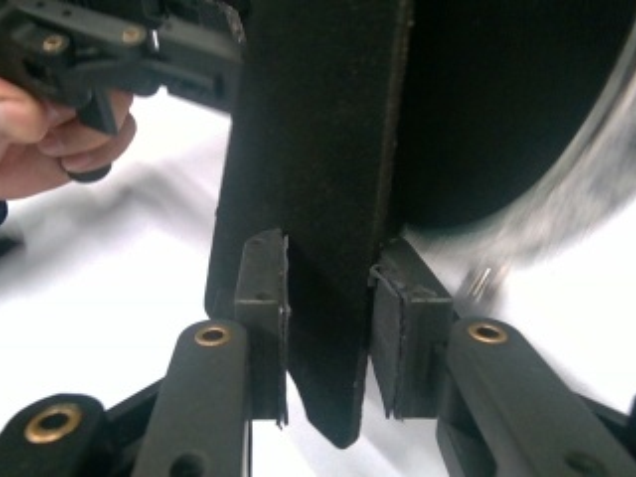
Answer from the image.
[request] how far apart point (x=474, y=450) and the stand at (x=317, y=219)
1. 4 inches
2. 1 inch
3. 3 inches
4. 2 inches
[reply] 4.
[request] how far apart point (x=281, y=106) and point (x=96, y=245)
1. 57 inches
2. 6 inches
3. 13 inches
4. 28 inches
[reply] 2.
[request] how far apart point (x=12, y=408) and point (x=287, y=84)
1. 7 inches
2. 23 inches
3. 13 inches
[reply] 1.
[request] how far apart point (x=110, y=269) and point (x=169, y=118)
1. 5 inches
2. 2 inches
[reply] 1.
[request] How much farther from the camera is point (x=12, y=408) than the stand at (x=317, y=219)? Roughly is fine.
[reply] 3 inches
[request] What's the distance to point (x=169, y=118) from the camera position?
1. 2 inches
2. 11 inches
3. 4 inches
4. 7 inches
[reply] 2.
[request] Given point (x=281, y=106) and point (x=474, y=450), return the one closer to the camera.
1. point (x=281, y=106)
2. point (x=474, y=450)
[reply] 2.
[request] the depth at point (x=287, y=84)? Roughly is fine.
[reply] 4 inches
